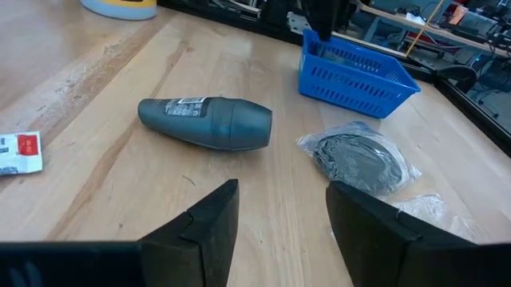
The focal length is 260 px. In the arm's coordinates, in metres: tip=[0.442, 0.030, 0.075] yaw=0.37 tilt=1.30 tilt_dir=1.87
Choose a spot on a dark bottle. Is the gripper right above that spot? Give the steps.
Dark bottle: at (206, 122)
Spot straight below the gripper: (244, 275)
Offset right in the picture ≈ -0.041 m
Offset up in the picture ≈ 0.091 m
Picture right, in the arm's axes = (cos(yaw), sin(yaw)) = (cos(0.37), sin(0.37)) = (0.932, 0.362)
Picture up, in the arm's axes = (-sin(yaw), cos(yaw)) = (-0.362, 0.932)
Move = offset right × picture right + offset up × picture up = -0.041 × (0.932, 0.362) + 0.091 × (-0.362, 0.932) = (-0.071, 0.070) m
Goal = tip + move = (0.442, 0.030) + (-0.071, 0.070) = (0.371, 0.100) m
Length of the move = √((-0.071)² + 0.070²) = 0.100 m
Lined up (within 0.02 m)? 0.100 ≥ 0.02, so no
